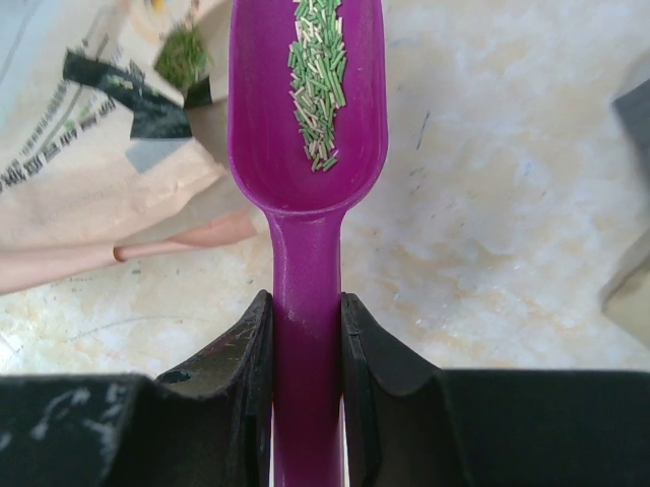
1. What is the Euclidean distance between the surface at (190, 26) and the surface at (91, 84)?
0.074 metres
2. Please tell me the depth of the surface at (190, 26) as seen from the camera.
0.189 metres
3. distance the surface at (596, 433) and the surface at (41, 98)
0.282 metres
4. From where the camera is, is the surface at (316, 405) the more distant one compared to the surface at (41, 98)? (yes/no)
No
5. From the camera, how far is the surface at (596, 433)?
0.031 metres
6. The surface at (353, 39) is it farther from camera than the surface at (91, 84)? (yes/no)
No
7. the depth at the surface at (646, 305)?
0.210 metres
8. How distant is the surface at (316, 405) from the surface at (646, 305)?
0.194 metres
